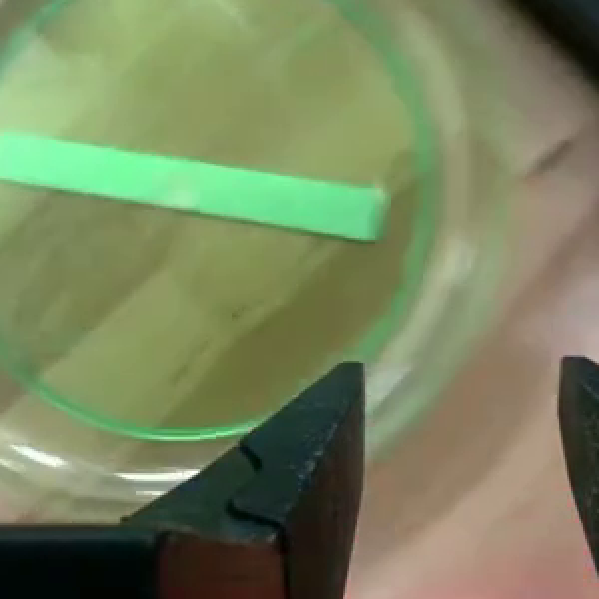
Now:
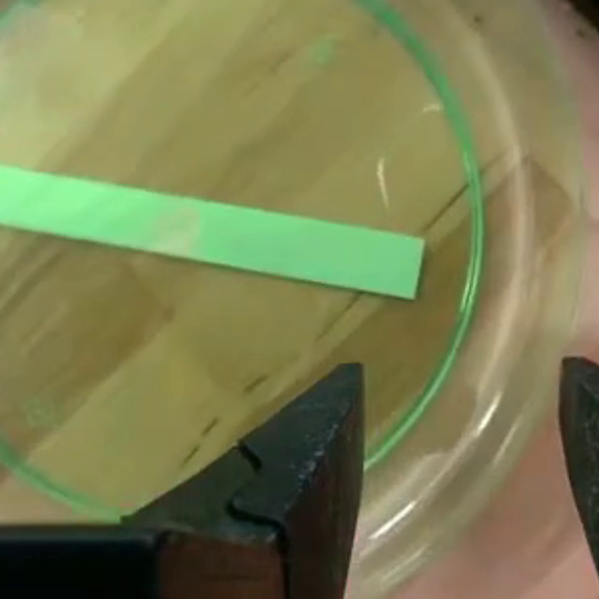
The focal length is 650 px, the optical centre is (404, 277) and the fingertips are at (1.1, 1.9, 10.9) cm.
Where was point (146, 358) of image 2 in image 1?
[146, 292]
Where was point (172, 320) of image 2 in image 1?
[166, 260]
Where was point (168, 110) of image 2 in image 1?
[171, 81]
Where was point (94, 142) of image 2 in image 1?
[110, 115]
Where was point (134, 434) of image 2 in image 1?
[137, 354]
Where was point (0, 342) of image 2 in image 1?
[30, 274]
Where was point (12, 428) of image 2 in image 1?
[31, 351]
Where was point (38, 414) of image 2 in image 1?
[53, 340]
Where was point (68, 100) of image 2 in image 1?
[89, 81]
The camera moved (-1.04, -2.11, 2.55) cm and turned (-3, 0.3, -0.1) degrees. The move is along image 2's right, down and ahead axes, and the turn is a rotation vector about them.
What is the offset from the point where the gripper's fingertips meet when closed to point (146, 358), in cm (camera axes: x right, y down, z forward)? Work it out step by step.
In image 1: (146, 292)
Lens distortion: small
Without the rotation = (146, 292) rotated by (3, -0.3, 0.1) degrees = (142, 257)
Parallax in y = 257 - 358 = -101 px
Pixels from centre = 257 - 277 = -20 px
Depth = (focal length * move down - pixels from centre * move ahead) / parallax = (650 * (-2.11) - (-20) * 2.55) / (-101) = (-1371.5 - (-51)) / (-101) = -1320.5 / (-101) = 13.1 cm
Right of the camera = (x - centre x) * depth / focal length = (146 - 404) * 13.1 / 650 = -5.2 cm
Down from the camera = (y - centre y) * depth / focal length = (358 - 277) * 13.1 / 650 = 1.6 cm
Offset = (right, down, depth) - fingertips = (-5.2, 1.6, 13.1) - (1.1, 1.9, 10.9) = (-6.3, -0.3, 2.2) cm
Would closing now pinch that exact spot? no
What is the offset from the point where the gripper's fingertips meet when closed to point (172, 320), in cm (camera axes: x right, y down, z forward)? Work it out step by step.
In image 1: (166, 260)
Lens distortion: small
Without the rotation = (166, 260) rotated by (3, -0.3, 0.1) degrees = (162, 225)
Parallax in y = 225 - 320 = -95 px
Pixels from centre = 225 - 277 = -52 px
Depth = (focal length * move down - pixels from centre * move ahead) / parallax = (650 * (-2.11) - (-52) * 2.55) / (-95) = (-1371.5 - (-132.6)) / (-95) = -1238.9 / (-95) = 13.0 cm
Right of the camera = (x - centre x) * depth / focal length = (172 - 404) * 13.0 / 650 = -4.6 cm
Down from the camera = (y - centre y) * depth / focal length = (320 - 277) * 13.0 / 650 = 0.9 cm
Offset = (right, down, depth) - fingertips = (-4.6, 0.9, 13.0) - (1.1, 1.9, 10.9) = (-5.7, -1.0, 2.1) cm
Would closing now pinch that exact spot? no
